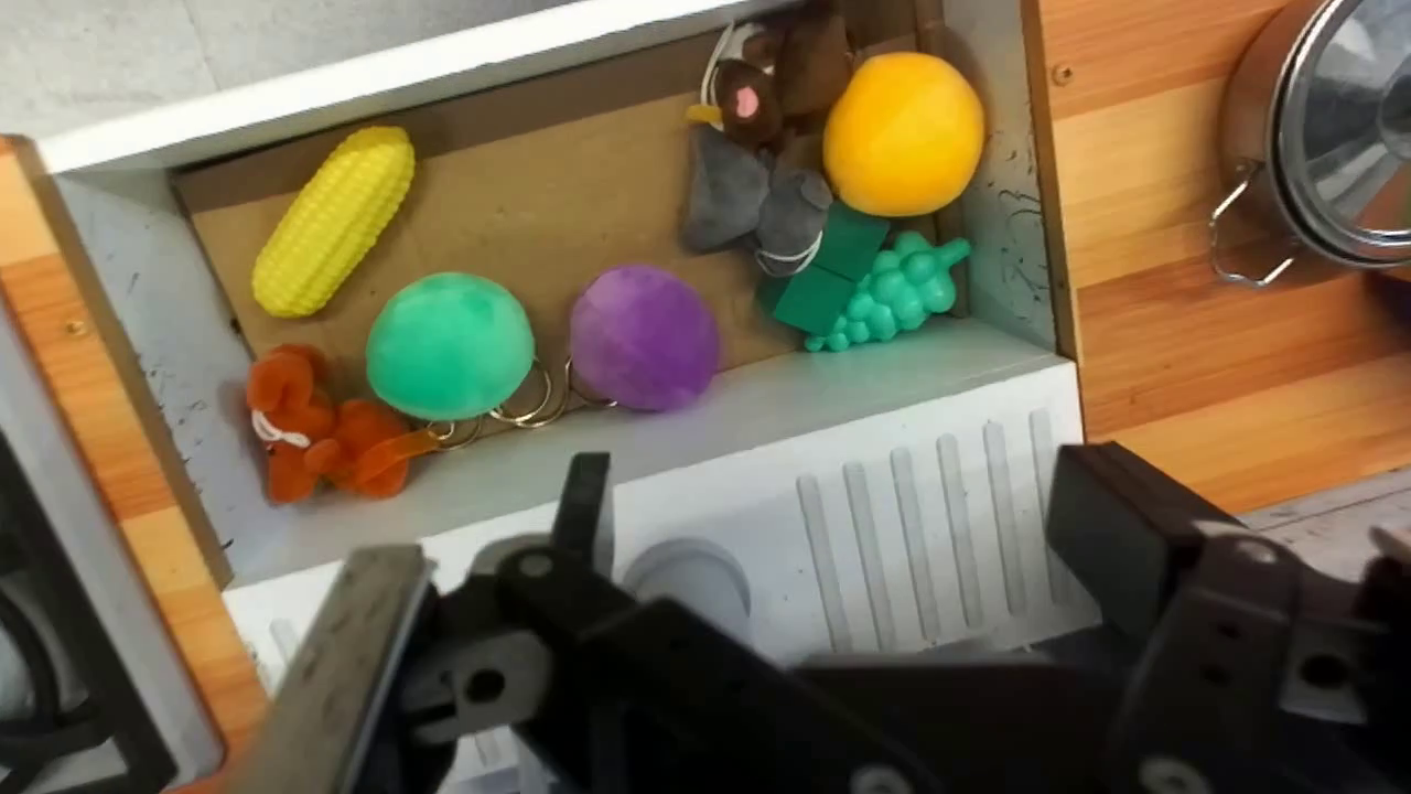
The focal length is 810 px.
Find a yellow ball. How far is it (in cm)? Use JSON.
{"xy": [904, 136], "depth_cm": 30.8}
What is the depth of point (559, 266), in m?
0.369
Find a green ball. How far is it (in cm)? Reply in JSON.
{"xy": [453, 338], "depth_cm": 32.2}
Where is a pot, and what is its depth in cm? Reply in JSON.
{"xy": [1315, 117], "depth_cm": 25.8}
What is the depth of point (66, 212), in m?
0.266
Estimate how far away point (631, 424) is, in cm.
36.1
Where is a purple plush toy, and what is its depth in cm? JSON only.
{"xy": [644, 334], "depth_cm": 34.6}
